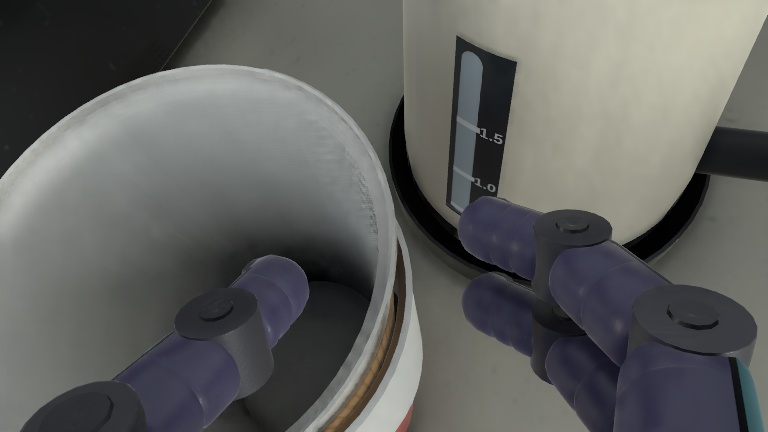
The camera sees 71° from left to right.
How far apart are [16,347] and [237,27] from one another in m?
0.357

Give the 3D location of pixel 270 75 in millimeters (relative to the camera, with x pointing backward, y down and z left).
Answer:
(-118, -31, 25)

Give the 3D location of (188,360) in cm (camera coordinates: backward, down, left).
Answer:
(-7.1, 1.9, 2.6)

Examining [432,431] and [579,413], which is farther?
[432,431]

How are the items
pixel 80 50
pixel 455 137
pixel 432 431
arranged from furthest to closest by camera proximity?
1. pixel 80 50
2. pixel 432 431
3. pixel 455 137

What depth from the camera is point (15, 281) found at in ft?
0.389

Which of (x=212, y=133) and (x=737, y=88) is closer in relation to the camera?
(x=212, y=133)

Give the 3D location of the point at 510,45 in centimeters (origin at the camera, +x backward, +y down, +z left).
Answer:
(-16.8, -5.3, -3.9)

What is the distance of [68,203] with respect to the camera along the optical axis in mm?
129

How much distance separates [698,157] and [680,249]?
0.077m

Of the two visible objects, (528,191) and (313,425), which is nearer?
(313,425)

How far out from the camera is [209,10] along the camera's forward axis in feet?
1.431

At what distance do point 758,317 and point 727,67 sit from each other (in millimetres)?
161

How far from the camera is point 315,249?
188mm

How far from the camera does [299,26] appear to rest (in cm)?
41.4

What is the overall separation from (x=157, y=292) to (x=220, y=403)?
3.92 inches

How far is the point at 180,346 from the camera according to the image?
73 millimetres

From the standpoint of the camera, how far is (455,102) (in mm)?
207

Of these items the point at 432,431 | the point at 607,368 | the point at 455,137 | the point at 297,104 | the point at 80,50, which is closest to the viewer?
the point at 607,368

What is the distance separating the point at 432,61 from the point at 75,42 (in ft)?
0.797

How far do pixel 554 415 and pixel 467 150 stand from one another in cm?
14.6

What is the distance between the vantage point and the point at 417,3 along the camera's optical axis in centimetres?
19.4

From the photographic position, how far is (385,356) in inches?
5.24
